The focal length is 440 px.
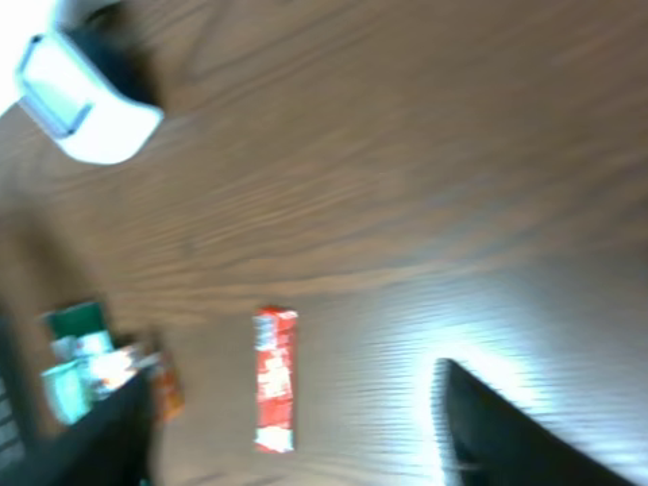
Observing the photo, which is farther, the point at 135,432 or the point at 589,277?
the point at 589,277

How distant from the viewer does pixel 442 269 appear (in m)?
0.338

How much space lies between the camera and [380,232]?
0.356m

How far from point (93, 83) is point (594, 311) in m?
0.443

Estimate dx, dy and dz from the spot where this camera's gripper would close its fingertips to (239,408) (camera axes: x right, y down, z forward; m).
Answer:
(-0.084, 0.144, 0.371)

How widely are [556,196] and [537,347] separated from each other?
0.106 metres

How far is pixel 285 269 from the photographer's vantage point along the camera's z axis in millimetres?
405

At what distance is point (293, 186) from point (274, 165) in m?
0.027

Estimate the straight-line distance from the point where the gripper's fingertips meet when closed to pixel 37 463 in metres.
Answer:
0.050

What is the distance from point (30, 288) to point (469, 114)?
653 millimetres

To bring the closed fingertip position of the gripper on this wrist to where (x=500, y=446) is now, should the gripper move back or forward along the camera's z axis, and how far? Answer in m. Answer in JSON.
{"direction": "back", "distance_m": 0.027}

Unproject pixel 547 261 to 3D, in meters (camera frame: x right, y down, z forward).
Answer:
(0.149, 0.012, 0.305)

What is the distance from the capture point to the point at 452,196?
1.065 ft

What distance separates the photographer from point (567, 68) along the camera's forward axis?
279 mm

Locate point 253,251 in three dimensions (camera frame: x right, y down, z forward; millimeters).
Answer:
(-69, 8, 418)

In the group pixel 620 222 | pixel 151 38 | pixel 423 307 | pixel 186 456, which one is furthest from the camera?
pixel 186 456

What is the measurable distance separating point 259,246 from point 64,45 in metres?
0.262

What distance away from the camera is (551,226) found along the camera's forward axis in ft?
0.982

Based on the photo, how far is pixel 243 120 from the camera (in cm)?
39.6

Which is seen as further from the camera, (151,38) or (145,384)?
(151,38)

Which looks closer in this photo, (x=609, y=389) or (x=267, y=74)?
(x=609, y=389)

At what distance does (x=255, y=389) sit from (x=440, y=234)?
0.825ft

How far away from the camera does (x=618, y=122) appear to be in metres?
0.273

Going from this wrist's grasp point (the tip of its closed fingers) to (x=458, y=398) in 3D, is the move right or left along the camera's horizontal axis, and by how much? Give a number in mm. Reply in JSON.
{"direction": "right", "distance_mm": 32}

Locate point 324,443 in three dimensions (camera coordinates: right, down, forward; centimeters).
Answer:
(0.0, 19.3, 42.2)

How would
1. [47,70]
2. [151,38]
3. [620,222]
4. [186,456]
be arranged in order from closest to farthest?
[620,222] < [47,70] < [151,38] < [186,456]

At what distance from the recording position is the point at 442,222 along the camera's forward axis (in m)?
0.331
